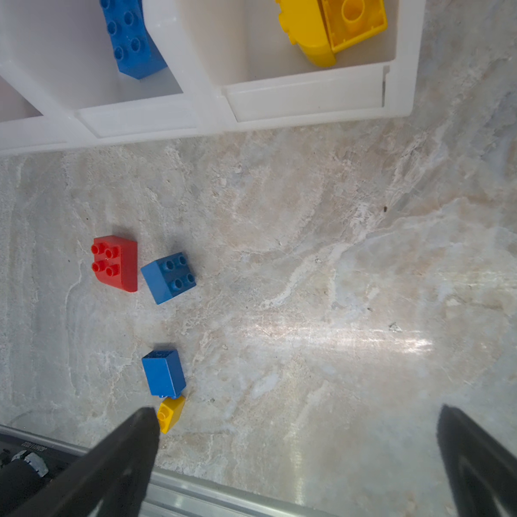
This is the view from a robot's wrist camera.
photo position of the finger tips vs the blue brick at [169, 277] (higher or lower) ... lower
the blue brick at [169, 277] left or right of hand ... left
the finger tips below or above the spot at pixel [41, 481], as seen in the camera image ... above
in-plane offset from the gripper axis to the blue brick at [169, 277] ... left 10.6 cm, down 3.4 cm
